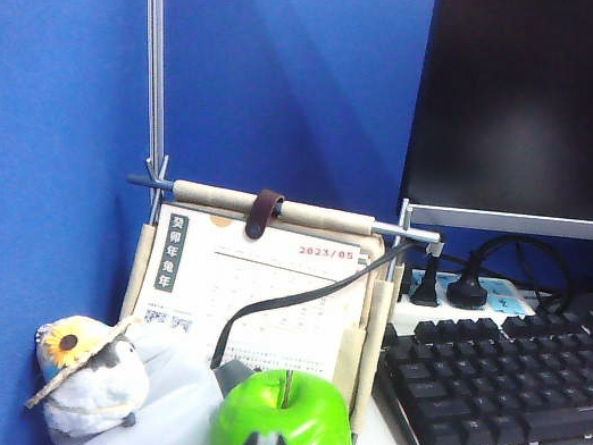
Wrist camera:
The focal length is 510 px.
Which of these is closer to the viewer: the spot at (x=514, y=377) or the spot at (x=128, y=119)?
spot at (x=514, y=377)
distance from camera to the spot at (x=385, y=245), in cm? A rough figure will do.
38
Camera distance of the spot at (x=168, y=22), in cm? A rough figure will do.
52
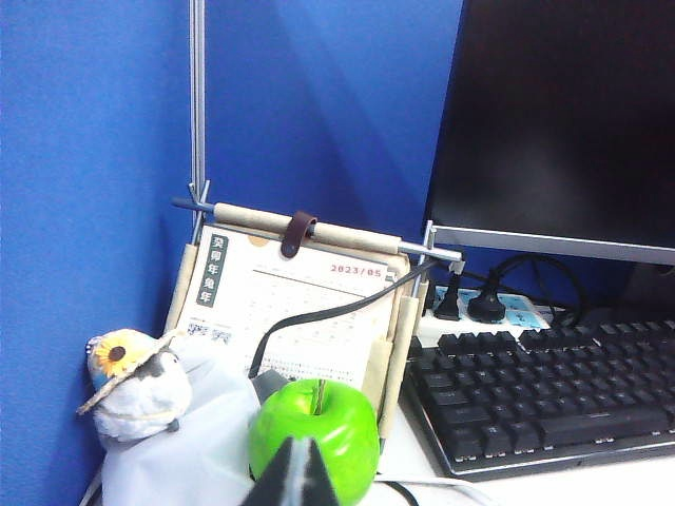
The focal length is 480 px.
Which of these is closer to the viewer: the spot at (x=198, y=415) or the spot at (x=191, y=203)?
spot at (x=198, y=415)
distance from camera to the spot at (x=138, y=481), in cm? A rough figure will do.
26
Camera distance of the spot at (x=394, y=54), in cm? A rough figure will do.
51
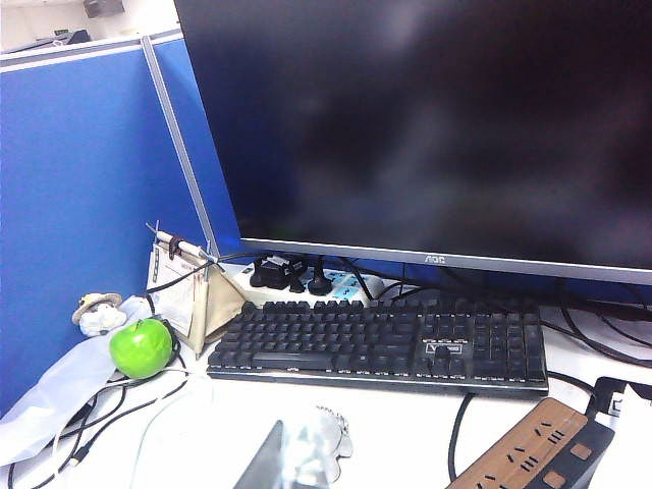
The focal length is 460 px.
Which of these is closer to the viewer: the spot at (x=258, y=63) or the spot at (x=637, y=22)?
spot at (x=637, y=22)
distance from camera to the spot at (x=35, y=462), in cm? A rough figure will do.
56
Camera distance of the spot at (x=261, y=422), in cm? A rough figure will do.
56
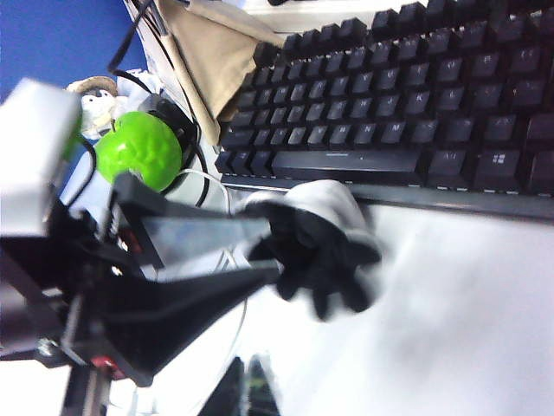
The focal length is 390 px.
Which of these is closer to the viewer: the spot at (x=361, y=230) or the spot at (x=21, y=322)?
spot at (x=21, y=322)
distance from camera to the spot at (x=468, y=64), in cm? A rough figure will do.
22
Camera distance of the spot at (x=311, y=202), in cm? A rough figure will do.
22
